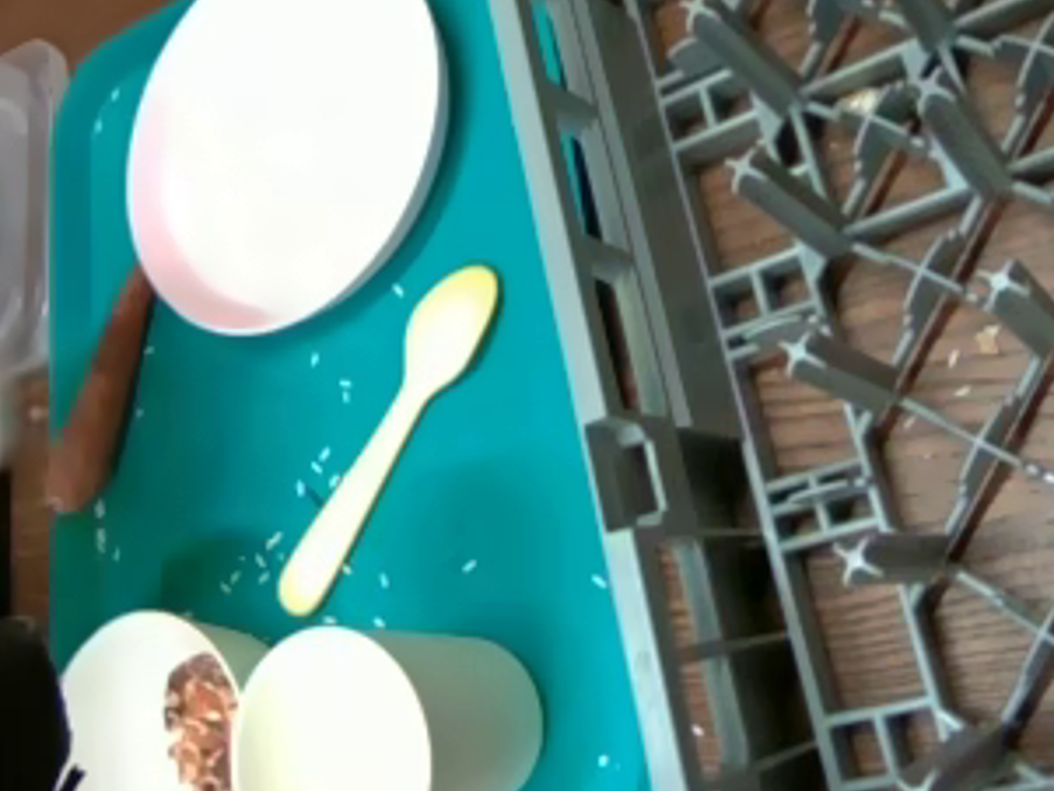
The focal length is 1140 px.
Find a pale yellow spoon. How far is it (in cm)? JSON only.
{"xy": [449, 320], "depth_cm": 44.7}
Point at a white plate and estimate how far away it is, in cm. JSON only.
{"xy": [295, 96], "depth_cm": 52.2}
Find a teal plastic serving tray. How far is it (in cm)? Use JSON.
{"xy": [253, 407], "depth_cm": 49.9}
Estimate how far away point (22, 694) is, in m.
0.089
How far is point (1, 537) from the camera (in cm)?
56.4
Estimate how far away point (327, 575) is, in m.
0.454
